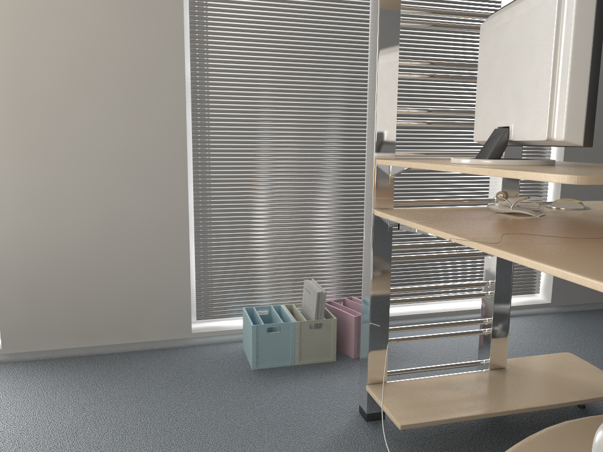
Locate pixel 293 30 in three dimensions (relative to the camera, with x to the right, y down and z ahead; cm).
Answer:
(-4, -91, 242)

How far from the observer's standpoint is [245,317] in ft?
7.59

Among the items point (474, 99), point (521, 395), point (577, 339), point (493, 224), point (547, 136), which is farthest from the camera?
point (474, 99)

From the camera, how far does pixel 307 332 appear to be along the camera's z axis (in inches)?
87.4

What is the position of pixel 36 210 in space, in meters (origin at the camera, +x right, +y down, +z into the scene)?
(-1.11, -0.07, 2.19)

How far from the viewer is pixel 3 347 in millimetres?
2241

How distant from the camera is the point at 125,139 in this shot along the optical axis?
2.24m

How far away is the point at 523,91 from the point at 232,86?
1488mm

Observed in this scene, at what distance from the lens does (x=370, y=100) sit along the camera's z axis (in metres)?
1.65

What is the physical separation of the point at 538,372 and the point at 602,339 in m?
0.94

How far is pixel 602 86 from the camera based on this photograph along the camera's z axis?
9.29ft

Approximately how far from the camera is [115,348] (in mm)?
2342

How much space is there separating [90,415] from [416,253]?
68.0 inches

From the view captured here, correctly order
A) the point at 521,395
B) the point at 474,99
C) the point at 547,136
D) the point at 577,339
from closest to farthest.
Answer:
the point at 547,136 → the point at 521,395 → the point at 577,339 → the point at 474,99

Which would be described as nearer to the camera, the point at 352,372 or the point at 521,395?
the point at 521,395

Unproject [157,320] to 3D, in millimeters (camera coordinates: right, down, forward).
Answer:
(-661, 434, 2396)

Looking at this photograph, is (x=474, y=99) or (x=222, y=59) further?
(x=474, y=99)

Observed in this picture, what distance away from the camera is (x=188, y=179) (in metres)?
2.47

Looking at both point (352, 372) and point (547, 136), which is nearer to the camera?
point (547, 136)

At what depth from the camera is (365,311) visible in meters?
1.74

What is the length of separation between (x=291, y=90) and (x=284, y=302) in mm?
1039

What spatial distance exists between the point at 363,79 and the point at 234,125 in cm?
67

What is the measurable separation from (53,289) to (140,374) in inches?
21.5
